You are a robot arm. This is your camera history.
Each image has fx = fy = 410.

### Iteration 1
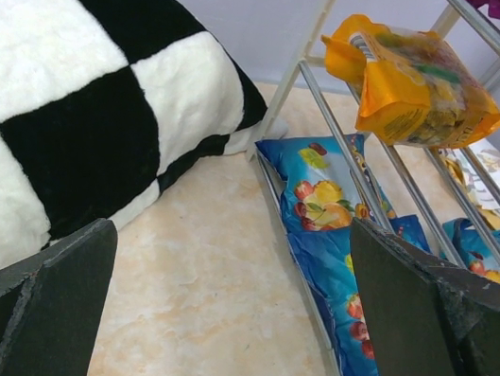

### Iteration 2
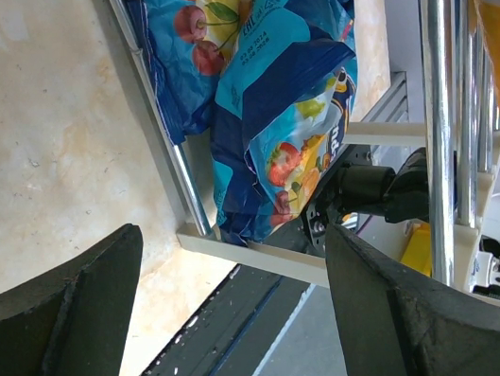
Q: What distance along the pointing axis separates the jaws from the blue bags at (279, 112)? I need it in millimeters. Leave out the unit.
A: 72
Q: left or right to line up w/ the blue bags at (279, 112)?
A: right
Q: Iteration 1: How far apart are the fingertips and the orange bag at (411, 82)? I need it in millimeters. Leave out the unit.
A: 301
